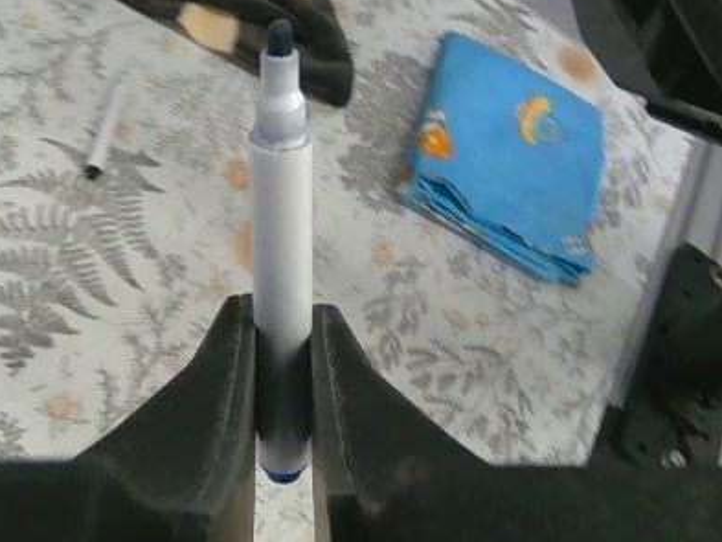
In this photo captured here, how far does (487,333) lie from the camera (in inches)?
20.47

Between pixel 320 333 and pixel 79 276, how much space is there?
33.5cm

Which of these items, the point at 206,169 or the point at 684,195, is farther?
the point at 684,195

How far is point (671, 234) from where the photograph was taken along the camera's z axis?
0.639m

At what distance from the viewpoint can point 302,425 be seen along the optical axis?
130 mm

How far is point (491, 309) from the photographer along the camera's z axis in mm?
531

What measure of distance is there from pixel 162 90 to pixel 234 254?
0.405ft

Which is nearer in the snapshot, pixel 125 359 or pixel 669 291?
pixel 125 359

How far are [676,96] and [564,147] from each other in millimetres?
441

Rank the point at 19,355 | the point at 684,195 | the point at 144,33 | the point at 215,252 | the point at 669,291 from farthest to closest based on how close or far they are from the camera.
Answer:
the point at 684,195
the point at 669,291
the point at 144,33
the point at 215,252
the point at 19,355

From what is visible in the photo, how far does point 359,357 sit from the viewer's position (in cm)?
11.2

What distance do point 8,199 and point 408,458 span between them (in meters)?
0.404

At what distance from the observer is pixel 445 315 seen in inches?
20.20

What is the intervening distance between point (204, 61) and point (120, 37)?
0.190ft

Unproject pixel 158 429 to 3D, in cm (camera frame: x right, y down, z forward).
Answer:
(-2.2, 1.7, 8.4)

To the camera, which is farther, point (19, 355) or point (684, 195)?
point (684, 195)

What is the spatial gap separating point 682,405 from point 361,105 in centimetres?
29.7

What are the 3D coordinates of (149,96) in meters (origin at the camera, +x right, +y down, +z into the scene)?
(-0.137, -0.112, 0.494)

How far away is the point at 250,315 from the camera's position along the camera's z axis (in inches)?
5.07

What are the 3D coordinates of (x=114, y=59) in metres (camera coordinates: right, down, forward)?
(-0.161, -0.137, 0.495)

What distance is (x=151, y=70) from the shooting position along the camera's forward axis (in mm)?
503

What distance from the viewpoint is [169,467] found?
7.4 cm

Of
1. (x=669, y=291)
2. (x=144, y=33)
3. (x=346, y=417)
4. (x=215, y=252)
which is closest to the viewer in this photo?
(x=346, y=417)
